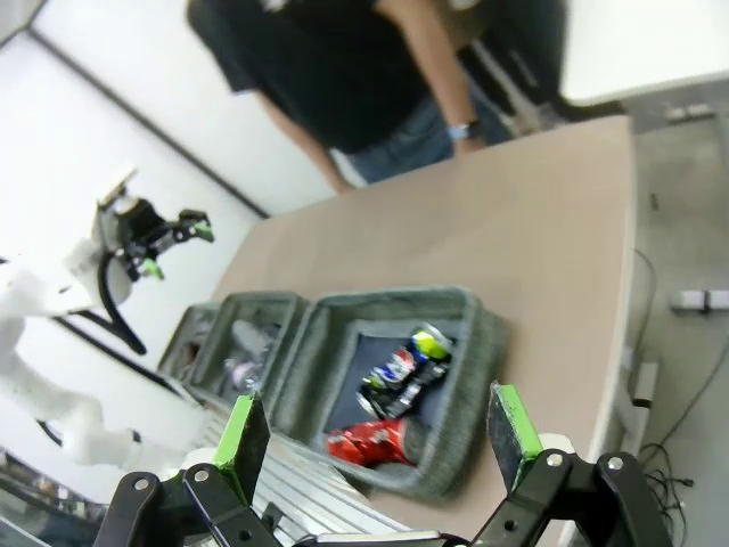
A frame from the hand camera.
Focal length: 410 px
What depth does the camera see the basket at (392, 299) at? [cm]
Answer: 53 centimetres
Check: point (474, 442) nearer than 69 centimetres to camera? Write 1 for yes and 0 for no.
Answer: 1
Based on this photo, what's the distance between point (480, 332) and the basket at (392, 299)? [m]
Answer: 0.14 metres
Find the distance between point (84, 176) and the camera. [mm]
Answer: 1511 millimetres
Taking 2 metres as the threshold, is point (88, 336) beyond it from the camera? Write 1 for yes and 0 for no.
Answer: 0
